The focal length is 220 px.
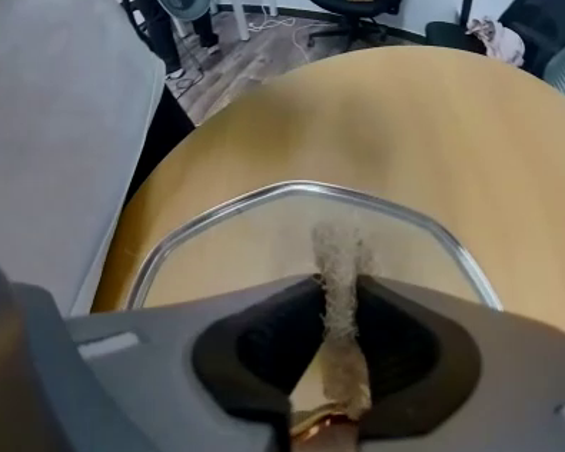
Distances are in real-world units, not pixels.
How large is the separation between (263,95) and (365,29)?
5.456 feet

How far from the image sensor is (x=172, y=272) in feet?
0.58

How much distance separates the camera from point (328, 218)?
164 millimetres

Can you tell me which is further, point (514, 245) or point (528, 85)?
point (528, 85)

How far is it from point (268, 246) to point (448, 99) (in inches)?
10.17

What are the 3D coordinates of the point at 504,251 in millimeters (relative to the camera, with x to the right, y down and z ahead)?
(188, 36, 130)

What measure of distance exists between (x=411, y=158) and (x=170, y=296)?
23.5 cm

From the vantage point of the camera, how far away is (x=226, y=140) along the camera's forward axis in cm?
20.1

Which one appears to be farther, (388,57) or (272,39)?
(272,39)

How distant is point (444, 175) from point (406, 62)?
0.18m

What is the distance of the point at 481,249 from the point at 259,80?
1480 mm

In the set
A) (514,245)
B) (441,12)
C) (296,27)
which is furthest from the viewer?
(296,27)

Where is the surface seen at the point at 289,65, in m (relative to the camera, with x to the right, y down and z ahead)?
(-0.007, -1.073, 1.216)

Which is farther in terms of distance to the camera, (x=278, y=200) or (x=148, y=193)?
(x=148, y=193)

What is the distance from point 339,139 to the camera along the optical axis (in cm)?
18.2

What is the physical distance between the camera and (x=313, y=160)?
181 millimetres

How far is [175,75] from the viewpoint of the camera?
138.4cm

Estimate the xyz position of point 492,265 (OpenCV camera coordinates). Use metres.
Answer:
(0.170, 0.046, 0.131)

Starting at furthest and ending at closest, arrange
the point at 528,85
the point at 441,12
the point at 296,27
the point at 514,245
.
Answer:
1. the point at 296,27
2. the point at 441,12
3. the point at 528,85
4. the point at 514,245

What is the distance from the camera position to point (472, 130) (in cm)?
16.0

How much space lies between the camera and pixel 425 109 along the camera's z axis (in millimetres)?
176

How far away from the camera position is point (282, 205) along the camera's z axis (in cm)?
17.2

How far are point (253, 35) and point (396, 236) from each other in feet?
6.70
